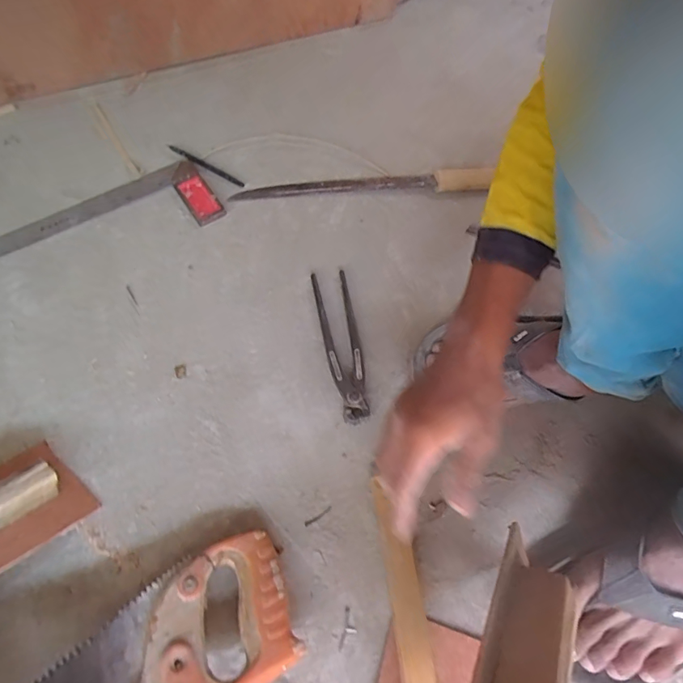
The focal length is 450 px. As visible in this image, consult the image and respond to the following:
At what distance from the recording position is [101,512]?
1.411 feet

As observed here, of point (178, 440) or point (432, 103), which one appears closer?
point (178, 440)

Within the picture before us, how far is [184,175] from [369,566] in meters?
0.535

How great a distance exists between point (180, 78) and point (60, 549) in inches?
26.87

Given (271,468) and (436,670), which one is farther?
(271,468)

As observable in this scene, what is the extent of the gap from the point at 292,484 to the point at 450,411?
19.6 cm

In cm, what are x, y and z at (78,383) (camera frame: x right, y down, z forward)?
(-28.7, 4.5, 49.3)

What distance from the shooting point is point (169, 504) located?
0.440 metres

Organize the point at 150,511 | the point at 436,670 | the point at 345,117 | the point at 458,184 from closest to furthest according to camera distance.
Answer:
the point at 436,670 < the point at 150,511 < the point at 458,184 < the point at 345,117

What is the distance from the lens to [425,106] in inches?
29.10

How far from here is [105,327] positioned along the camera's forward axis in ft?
1.724

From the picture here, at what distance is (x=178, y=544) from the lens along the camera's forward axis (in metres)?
0.422

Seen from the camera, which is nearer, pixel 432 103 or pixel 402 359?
pixel 402 359

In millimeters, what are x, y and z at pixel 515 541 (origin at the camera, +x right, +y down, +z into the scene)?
(133, 154, 347)

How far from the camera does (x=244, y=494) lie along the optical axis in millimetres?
444

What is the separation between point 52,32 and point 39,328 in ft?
1.545

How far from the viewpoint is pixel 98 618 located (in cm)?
39.2

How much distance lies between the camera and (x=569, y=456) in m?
0.474

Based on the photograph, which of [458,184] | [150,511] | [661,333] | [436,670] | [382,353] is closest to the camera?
[661,333]

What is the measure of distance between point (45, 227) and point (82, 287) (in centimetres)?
10.4

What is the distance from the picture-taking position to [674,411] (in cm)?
49.5

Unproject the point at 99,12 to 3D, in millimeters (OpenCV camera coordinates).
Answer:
(-341, -465, 638)

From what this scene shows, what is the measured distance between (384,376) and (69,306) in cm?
38.1
